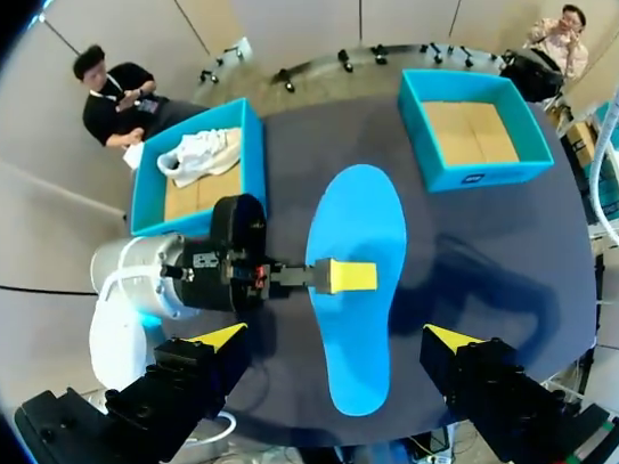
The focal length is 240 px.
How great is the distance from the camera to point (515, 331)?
42.4 centimetres

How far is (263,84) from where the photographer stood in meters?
1.694

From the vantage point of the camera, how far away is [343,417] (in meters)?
0.473

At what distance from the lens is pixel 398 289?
516mm

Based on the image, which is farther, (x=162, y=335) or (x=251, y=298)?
(x=162, y=335)

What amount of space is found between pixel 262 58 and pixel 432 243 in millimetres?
1673

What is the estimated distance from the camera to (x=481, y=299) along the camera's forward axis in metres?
0.467

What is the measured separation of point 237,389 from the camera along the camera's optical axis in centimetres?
53.7

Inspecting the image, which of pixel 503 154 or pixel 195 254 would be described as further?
pixel 503 154

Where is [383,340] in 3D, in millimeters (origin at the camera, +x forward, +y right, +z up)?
(187, 63, -95)

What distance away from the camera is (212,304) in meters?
0.193

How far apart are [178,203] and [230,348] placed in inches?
27.89

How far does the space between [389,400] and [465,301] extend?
12.35 inches

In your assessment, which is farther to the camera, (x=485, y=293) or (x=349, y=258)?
(x=485, y=293)

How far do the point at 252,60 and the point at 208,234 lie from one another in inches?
79.43

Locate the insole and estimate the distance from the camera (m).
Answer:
(355,304), 0.193 m

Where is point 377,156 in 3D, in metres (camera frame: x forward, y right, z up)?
(0.585, 0.174, 0.197)

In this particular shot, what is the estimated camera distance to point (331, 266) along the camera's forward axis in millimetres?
181
